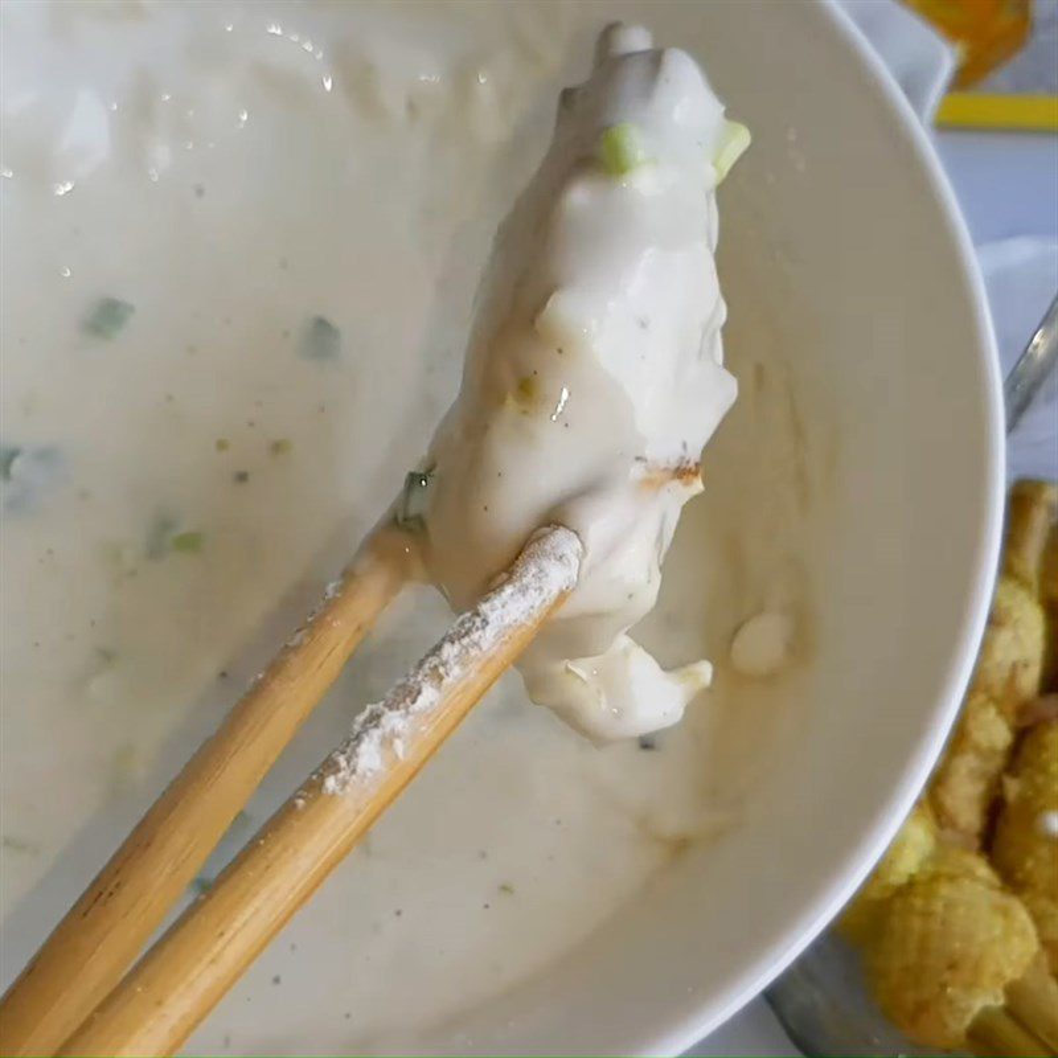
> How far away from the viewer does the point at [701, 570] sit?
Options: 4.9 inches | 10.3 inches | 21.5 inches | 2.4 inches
10.3 inches
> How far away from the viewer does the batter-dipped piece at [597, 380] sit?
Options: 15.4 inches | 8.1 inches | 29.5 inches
8.1 inches
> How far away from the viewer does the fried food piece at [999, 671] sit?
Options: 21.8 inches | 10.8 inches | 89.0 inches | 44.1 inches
10.8 inches
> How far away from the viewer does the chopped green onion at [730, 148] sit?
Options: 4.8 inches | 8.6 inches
8.6 inches
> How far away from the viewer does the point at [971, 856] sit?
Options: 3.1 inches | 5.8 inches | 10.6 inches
10.6 inches
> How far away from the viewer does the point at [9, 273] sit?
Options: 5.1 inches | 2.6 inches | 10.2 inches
10.2 inches
